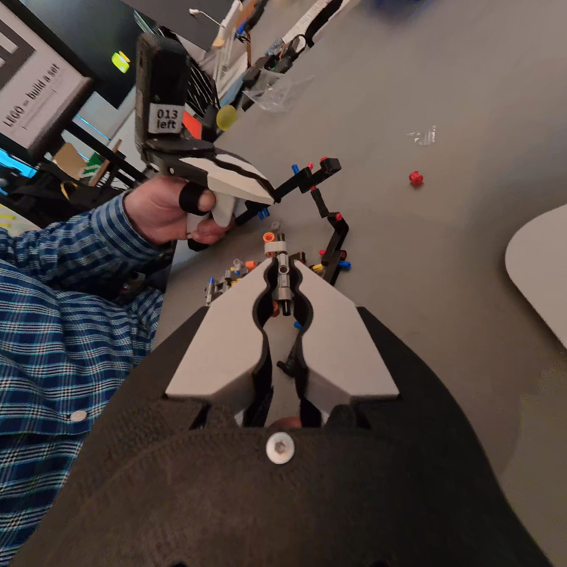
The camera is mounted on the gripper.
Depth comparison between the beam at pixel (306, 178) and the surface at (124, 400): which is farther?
beam at pixel (306, 178)
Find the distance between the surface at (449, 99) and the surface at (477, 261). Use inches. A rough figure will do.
6
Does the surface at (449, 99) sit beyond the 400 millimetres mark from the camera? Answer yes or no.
No
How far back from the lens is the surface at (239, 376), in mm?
68
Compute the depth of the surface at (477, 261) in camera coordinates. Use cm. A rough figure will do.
13
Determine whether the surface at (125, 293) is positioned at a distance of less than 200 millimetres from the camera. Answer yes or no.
No
